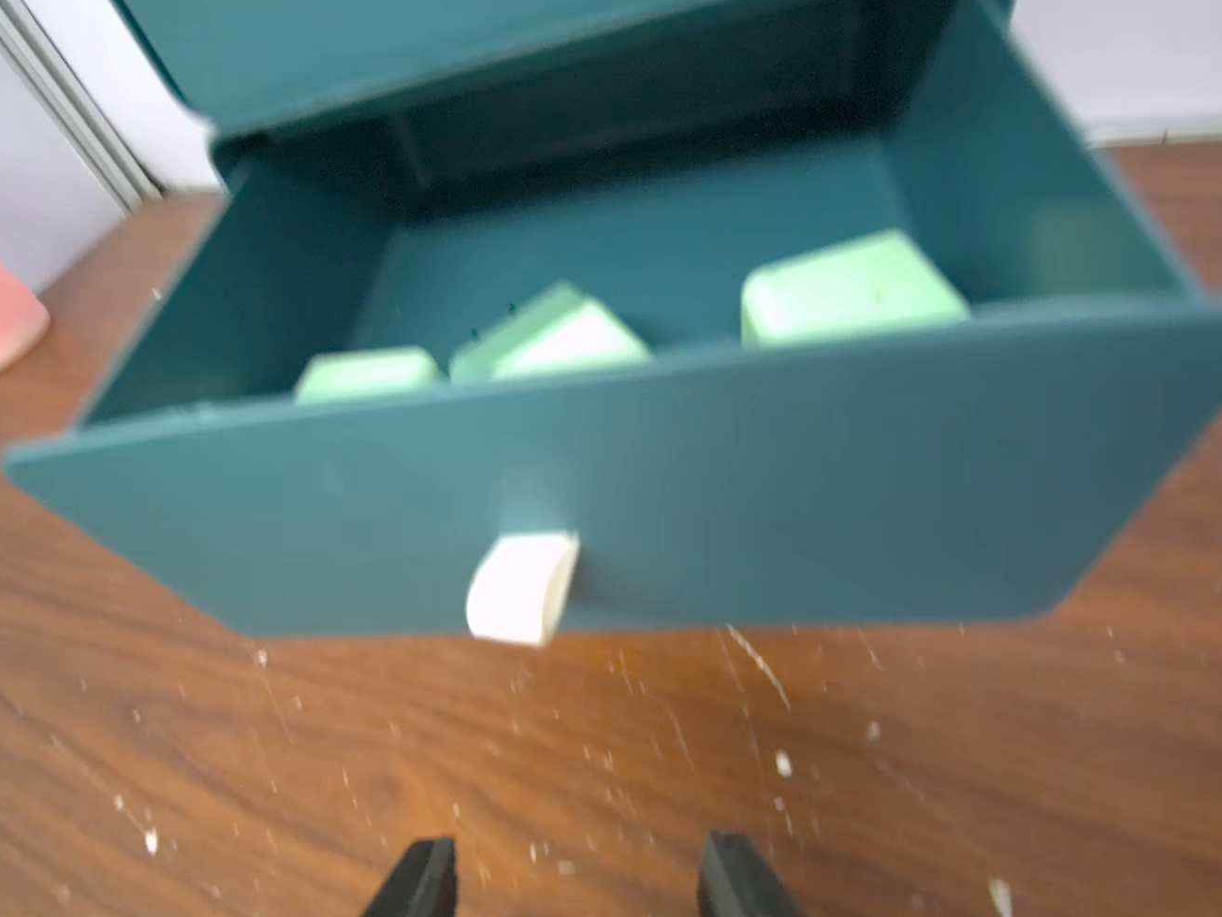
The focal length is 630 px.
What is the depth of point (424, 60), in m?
0.14
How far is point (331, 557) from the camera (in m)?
0.12
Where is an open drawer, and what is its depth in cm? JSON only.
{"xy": [644, 498], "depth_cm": 9.8}
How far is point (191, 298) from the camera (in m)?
0.15
